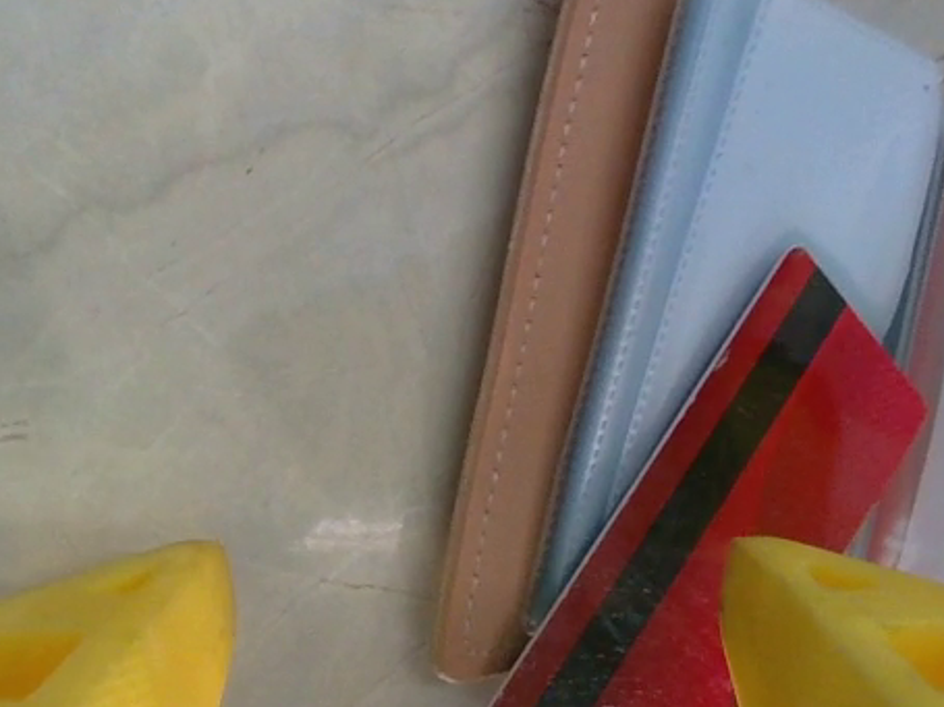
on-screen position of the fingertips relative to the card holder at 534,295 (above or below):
below
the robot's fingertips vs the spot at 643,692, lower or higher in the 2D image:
higher
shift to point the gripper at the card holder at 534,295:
0.008 metres right and 0.022 metres up
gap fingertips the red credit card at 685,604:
0.045 metres
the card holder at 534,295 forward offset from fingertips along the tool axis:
0.028 metres
